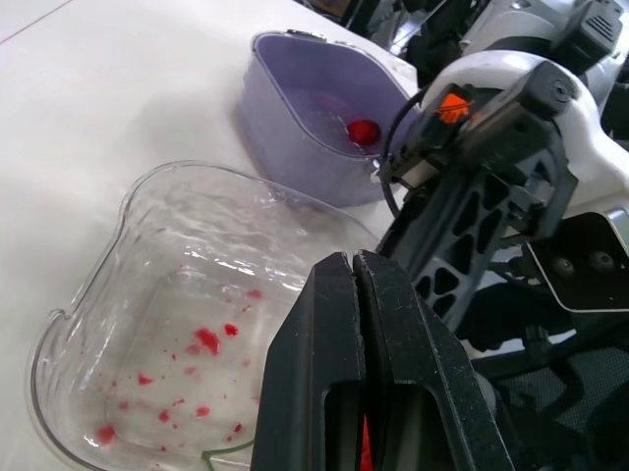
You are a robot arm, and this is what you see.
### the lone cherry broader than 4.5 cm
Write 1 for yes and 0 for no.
0

